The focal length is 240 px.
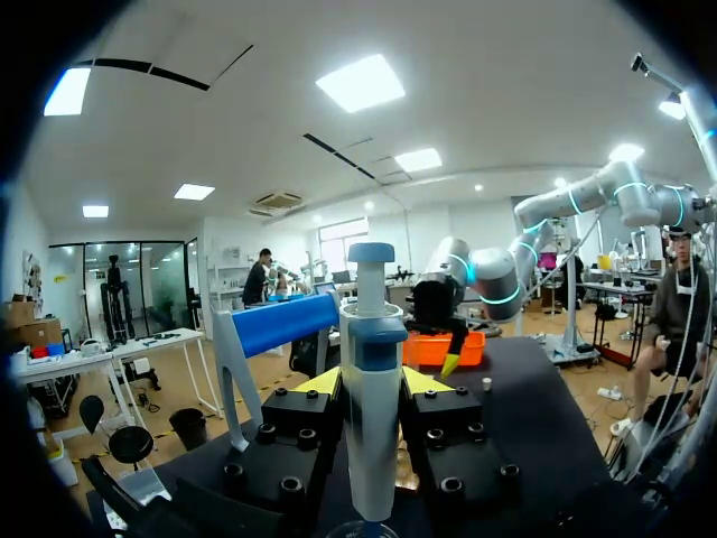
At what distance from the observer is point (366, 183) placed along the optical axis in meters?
3.980

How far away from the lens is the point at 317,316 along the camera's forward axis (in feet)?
1.496

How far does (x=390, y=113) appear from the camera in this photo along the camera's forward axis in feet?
6.552

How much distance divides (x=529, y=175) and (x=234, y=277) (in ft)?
19.916

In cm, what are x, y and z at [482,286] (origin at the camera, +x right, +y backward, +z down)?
(24.3, -47.1, 1.3)

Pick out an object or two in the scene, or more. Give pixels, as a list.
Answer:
- blue plunger cap [372,253]

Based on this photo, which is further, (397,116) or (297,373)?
(297,373)

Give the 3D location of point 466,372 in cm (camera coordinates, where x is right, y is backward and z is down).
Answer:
(27.8, -60.4, 26.4)

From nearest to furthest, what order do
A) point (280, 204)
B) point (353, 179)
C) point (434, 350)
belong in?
1. point (434, 350)
2. point (353, 179)
3. point (280, 204)

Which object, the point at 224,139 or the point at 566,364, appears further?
the point at 224,139

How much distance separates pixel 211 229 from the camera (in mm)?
4134

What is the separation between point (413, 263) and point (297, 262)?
117.77 inches

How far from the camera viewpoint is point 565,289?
340.6 centimetres

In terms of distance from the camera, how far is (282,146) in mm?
2361

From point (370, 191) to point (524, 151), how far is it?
282.4 centimetres

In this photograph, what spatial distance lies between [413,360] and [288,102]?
7.358 feet

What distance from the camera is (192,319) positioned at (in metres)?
4.684

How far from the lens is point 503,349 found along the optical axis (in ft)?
2.344
